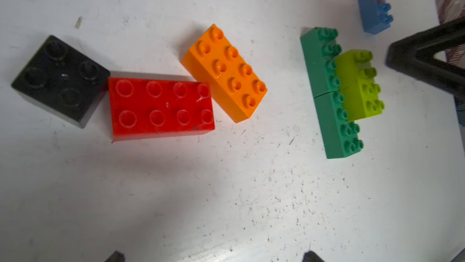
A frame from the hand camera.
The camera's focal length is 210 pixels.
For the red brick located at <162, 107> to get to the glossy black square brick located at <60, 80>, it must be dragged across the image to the left.
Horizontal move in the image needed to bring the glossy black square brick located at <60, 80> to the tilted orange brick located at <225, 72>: right.
